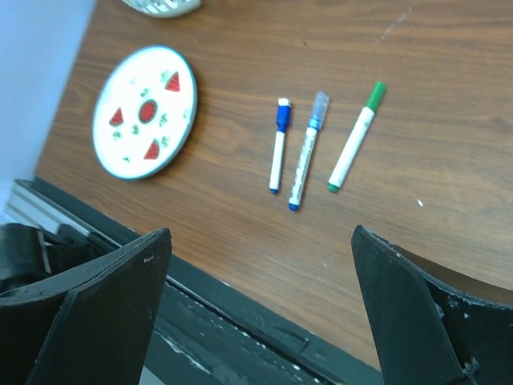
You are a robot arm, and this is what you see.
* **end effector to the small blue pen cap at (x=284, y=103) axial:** 24 centimeters
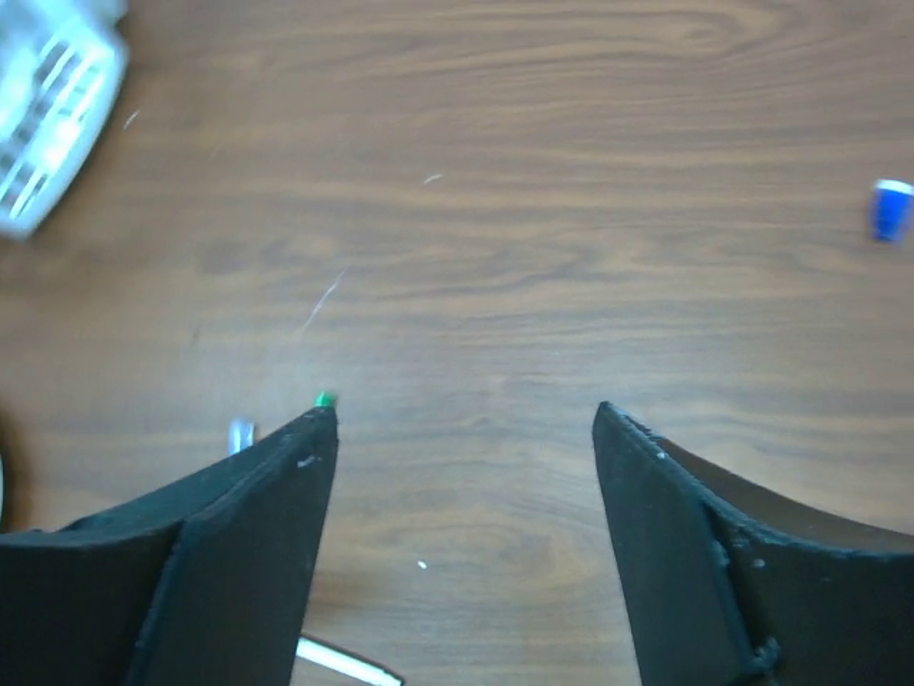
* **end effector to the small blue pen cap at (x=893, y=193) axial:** 23 centimeters
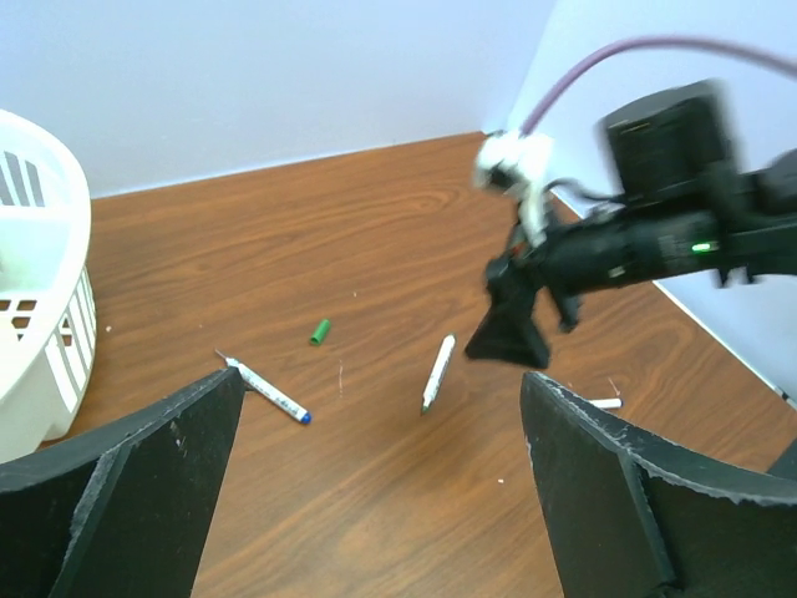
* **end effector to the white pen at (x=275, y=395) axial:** 17 centimeters
